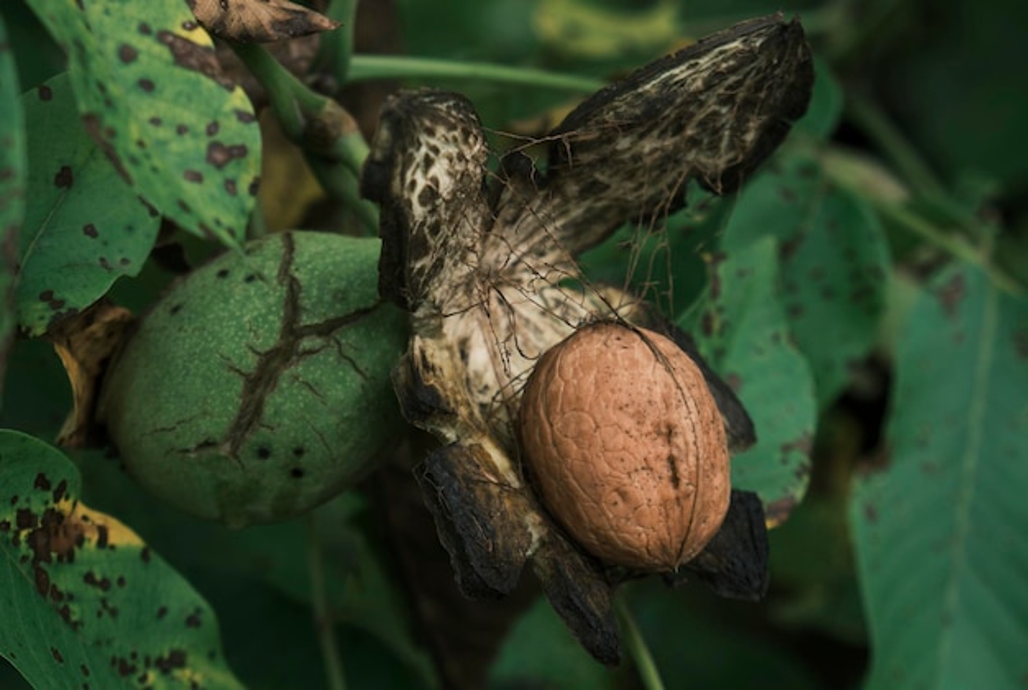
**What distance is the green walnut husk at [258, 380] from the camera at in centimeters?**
32 centimeters

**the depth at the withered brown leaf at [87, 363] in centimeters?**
33 centimeters

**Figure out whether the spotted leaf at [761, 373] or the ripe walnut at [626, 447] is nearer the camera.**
The ripe walnut

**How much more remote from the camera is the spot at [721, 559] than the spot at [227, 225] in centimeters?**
5 centimeters

